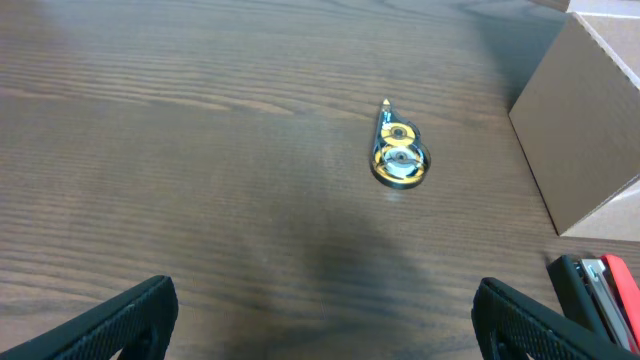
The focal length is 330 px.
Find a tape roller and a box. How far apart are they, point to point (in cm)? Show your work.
Tape roller: at (401, 158), depth: about 25.8 cm
Box: at (574, 115), depth: about 22.8 cm
Difference in the image plane: about 11.9 cm
Depth difference = 25.8 - 22.8 = 3.0 cm
Total distance = sqrt(difference in the image plane^2 + depth difference^2) = sqrt(11.9^2 + 3.0^2) = 12.3 cm
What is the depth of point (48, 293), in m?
0.20
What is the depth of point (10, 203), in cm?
23.6
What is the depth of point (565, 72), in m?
0.24
